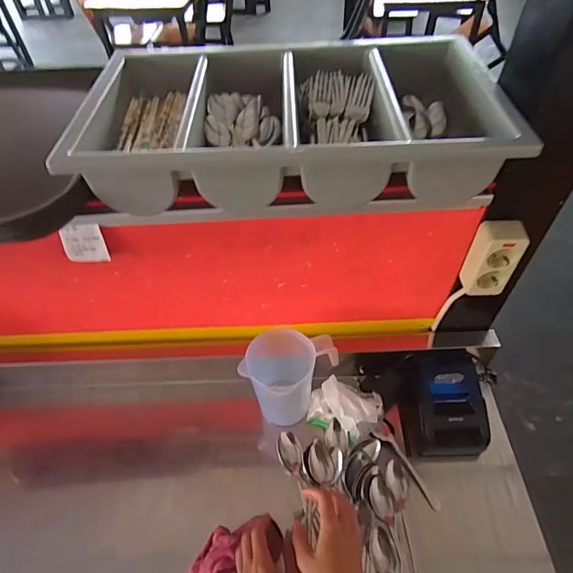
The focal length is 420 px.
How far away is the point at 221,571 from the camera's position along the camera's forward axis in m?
0.564

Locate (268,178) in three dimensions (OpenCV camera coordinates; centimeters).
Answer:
(-2.0, -12.0, 46.3)

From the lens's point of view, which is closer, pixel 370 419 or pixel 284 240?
pixel 284 240

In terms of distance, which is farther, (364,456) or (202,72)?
(364,456)

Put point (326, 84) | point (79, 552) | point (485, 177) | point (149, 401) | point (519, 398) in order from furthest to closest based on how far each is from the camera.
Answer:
point (519, 398) → point (149, 401) → point (79, 552) → point (326, 84) → point (485, 177)

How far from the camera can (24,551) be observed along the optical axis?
636 millimetres

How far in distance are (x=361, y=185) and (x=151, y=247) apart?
1.056 feet

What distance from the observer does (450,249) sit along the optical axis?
624 millimetres

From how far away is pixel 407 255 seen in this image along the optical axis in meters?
0.630

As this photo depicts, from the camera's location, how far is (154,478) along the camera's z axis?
0.732m

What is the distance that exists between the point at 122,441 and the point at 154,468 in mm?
82

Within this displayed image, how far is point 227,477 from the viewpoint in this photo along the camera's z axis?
30.47 inches

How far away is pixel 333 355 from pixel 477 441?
268mm

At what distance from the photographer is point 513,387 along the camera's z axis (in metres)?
1.735

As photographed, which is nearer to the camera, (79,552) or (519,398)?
(79,552)

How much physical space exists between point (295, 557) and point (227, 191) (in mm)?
462

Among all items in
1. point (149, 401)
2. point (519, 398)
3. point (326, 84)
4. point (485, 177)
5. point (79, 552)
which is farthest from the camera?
point (519, 398)

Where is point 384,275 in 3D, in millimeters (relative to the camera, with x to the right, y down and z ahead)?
(157, -17, 668)

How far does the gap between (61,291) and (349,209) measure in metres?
0.484

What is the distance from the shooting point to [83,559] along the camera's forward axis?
638 millimetres

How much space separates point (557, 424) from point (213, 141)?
177.3 cm

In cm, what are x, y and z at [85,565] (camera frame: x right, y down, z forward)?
(-30.7, 42.6, 63.4)

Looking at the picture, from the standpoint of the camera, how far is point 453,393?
28.03 inches
